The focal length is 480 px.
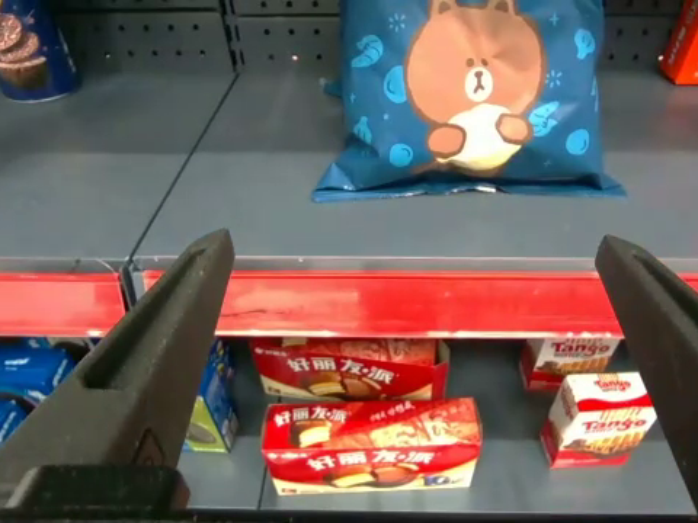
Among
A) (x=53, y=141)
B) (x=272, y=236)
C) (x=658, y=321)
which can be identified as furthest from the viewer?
(x=53, y=141)

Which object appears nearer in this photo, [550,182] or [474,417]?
[550,182]

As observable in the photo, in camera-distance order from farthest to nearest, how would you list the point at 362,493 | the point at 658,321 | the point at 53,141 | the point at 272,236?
the point at 362,493, the point at 53,141, the point at 272,236, the point at 658,321

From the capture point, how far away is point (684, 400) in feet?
0.267

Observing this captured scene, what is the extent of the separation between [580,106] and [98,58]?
1.563ft

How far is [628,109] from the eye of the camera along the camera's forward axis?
427mm

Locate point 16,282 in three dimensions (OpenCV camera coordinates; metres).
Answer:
(-0.204, 0.013, 0.306)

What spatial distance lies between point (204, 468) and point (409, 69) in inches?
21.69

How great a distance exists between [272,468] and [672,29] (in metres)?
0.637

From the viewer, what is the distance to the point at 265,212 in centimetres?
33.1

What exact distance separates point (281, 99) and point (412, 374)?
36.4 cm

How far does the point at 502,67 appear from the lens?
321 millimetres

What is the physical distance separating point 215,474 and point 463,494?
0.313m

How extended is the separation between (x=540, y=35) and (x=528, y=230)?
140mm

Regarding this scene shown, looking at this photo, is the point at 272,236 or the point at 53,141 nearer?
the point at 272,236

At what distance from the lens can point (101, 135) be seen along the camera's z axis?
1.373 feet

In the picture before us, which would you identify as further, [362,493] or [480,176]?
[362,493]

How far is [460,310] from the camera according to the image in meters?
0.298

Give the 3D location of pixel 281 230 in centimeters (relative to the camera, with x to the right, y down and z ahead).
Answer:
(-4.4, -2.1, 31.6)

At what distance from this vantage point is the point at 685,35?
45.3cm

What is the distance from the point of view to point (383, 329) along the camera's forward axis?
30.7cm

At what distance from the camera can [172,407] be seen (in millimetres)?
88

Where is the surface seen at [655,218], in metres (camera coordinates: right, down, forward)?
(0.210, -0.030, 0.309)
